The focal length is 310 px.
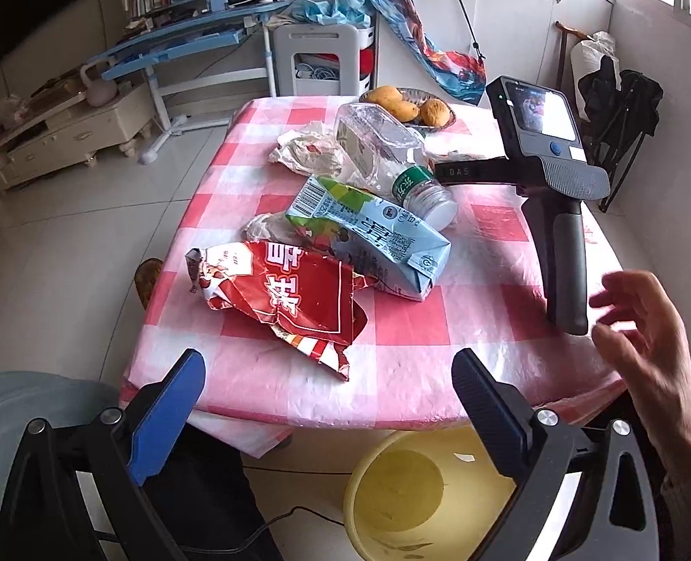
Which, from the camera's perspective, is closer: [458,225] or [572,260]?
[572,260]

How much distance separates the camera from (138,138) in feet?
3.970

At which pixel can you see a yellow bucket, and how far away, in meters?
[408,495], 0.443 meters

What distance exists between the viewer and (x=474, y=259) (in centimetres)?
27.0

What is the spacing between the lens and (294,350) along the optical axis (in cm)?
21.4

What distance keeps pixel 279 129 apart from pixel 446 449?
58.7cm

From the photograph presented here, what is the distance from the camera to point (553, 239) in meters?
0.207

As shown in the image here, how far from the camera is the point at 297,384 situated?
0.199 metres

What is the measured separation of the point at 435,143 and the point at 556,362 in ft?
1.050

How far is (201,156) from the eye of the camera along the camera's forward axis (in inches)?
43.76

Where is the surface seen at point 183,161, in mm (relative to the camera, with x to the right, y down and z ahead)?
(-679, -497, 1096)

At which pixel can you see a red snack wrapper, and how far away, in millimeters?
(289, 295), 220 millimeters

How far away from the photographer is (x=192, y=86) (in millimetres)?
1057

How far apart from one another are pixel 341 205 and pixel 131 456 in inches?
8.66

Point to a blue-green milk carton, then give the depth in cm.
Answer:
(368, 235), 22.6 cm

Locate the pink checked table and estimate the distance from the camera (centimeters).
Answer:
[408,321], 23.2 centimeters

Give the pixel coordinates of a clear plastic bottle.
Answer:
[378, 150]

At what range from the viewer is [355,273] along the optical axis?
0.774 ft

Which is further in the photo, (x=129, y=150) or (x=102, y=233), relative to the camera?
(x=129, y=150)

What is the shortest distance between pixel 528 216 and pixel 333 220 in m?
0.177

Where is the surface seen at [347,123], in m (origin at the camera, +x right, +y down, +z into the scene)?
(0.004, -0.166, 0.296)

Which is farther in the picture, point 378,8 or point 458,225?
point 378,8
